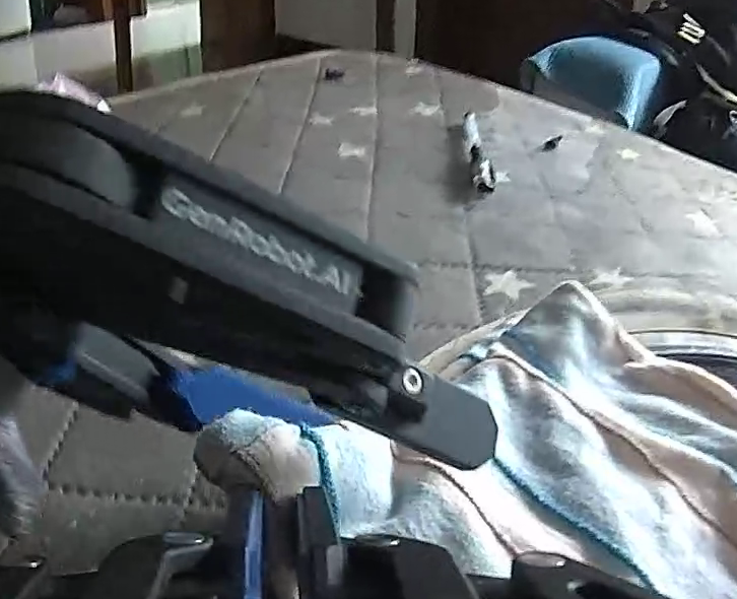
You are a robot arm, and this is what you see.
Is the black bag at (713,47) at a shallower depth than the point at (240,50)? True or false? true
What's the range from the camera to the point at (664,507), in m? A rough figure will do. 0.22 m or so.
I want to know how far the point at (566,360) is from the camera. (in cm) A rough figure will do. About 28 cm from the camera.
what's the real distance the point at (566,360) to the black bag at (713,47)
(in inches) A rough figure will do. approx 57 in
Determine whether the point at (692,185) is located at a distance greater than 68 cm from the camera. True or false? false
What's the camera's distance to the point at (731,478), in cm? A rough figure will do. Looks like 23 cm.
